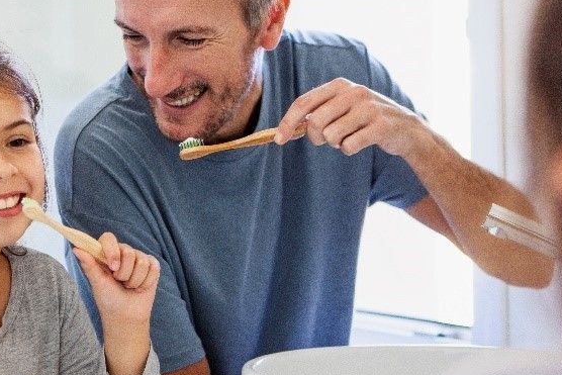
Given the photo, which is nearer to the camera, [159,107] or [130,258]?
[130,258]

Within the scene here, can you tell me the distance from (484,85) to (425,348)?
63 centimetres

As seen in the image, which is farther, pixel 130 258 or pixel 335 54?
pixel 335 54

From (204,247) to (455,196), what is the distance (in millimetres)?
281

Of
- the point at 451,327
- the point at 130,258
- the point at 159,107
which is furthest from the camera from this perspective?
the point at 451,327

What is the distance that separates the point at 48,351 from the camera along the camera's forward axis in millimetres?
990

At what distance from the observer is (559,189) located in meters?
0.34

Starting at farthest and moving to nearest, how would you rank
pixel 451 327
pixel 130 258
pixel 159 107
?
pixel 451 327 → pixel 159 107 → pixel 130 258

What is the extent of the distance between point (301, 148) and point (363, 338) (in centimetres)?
71

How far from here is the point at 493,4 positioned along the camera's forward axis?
1.47m

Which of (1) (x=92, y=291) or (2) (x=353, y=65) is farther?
(2) (x=353, y=65)

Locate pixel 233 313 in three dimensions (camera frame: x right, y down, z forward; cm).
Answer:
(-5, 14, 120)

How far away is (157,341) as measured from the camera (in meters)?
1.08

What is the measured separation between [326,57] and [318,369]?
54 centimetres

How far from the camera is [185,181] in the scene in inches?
47.8

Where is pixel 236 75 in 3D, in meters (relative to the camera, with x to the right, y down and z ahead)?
(-0.05, -0.13, 1.25)

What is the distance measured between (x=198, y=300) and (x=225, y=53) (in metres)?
0.28

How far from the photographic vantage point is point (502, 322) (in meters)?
1.45

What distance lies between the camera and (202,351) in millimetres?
1109

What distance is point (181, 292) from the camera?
119 centimetres

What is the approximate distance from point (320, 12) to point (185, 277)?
3.13 ft

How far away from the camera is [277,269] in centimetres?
126

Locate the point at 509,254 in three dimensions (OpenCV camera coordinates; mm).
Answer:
(250, 73, 1219)
